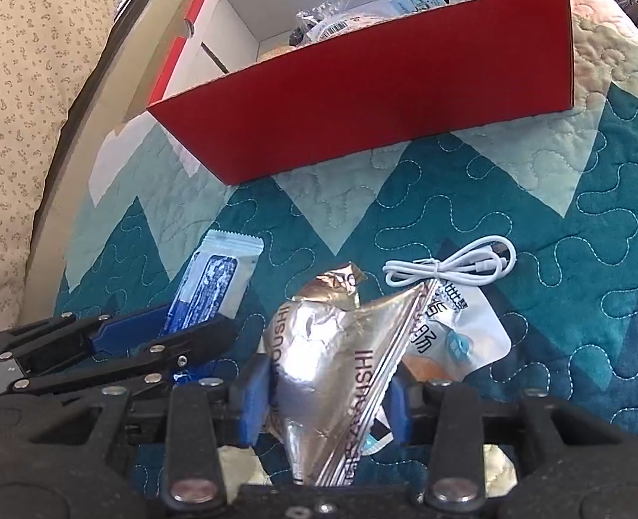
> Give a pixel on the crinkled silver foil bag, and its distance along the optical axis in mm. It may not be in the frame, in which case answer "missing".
336,377, 127 millimeters
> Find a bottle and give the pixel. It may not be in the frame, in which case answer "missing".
missing
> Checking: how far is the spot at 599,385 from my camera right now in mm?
187 millimeters
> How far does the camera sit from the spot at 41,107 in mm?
780 millimeters
